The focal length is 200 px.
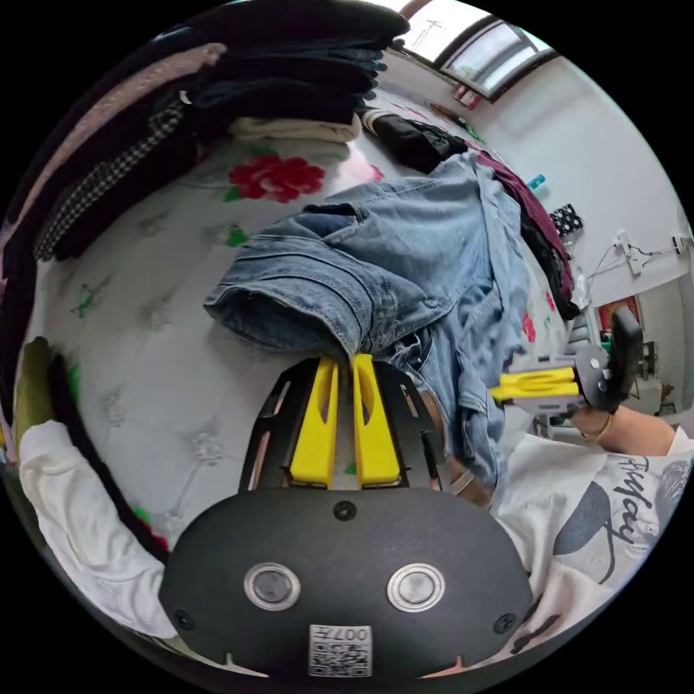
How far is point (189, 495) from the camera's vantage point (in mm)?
156

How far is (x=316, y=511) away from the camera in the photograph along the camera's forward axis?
0.151 feet

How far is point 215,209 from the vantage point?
0.262 metres

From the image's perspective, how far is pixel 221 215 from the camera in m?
0.265

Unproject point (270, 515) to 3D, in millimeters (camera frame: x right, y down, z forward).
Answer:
(-22, 45, 43)

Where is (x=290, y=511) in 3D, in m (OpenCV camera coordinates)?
(-0.016, 0.044, 0.045)

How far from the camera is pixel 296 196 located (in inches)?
12.51

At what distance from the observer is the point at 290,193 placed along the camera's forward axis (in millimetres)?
316

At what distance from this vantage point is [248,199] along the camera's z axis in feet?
0.937

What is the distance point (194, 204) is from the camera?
24.9 centimetres

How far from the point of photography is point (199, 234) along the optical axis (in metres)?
0.248
